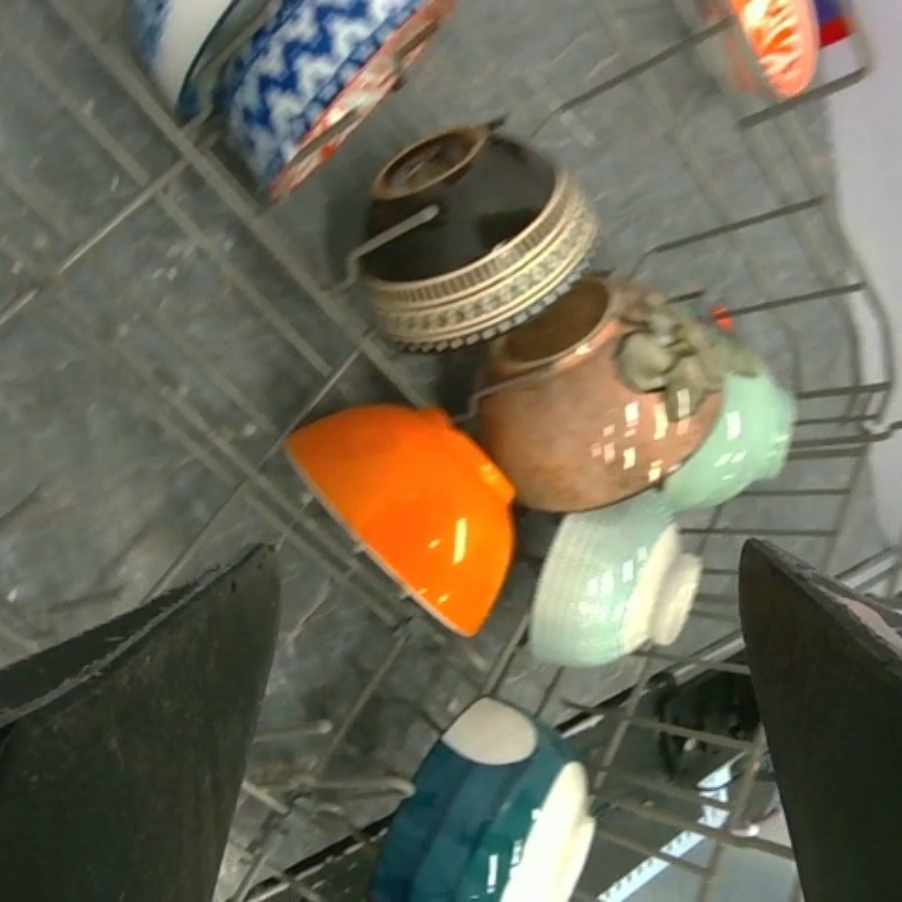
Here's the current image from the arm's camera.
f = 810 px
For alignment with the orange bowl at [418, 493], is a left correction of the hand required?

Yes

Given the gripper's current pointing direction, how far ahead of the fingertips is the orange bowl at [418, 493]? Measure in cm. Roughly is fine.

Approx. 11 centimetres.

